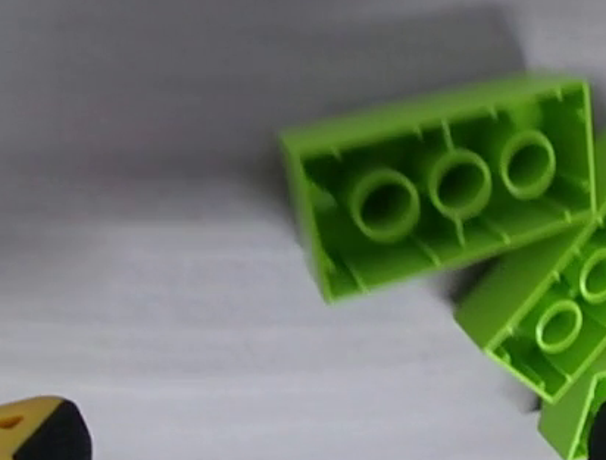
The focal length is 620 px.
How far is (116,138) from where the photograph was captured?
0.123 metres

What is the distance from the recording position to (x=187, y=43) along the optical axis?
120 mm

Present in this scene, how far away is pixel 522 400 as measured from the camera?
0.170m

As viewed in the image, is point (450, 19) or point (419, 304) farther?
point (419, 304)

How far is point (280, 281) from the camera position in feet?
0.460

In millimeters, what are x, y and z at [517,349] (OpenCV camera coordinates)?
(52, 30, 144)

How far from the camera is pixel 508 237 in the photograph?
0.125 meters

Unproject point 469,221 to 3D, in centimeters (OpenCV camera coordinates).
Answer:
(3.6, -0.2, 12.9)

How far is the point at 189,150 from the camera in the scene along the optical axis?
0.416ft

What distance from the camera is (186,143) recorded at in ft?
0.414

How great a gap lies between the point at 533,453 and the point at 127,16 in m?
0.171

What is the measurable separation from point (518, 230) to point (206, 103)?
0.071 meters

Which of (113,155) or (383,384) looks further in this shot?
(383,384)

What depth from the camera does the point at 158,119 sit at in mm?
123

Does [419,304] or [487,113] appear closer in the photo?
[487,113]

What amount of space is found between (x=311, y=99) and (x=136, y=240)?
48 mm

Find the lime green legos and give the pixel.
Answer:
[439, 184]

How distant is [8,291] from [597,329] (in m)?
0.141
